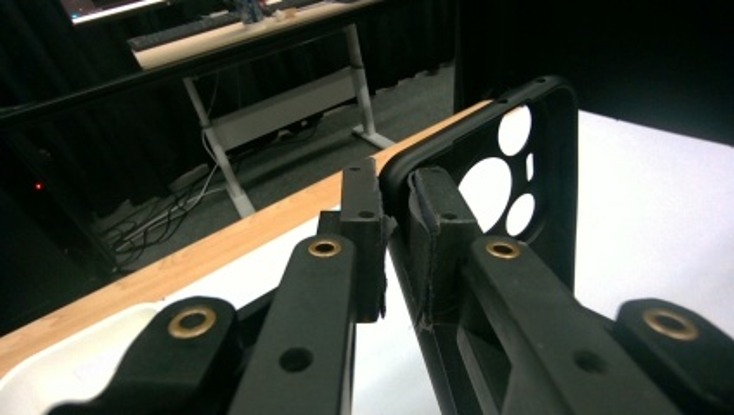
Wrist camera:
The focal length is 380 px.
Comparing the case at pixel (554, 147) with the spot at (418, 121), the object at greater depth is the spot at (418, 121).
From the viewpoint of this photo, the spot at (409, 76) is 2.47m away.
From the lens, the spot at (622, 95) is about 1.11m away.
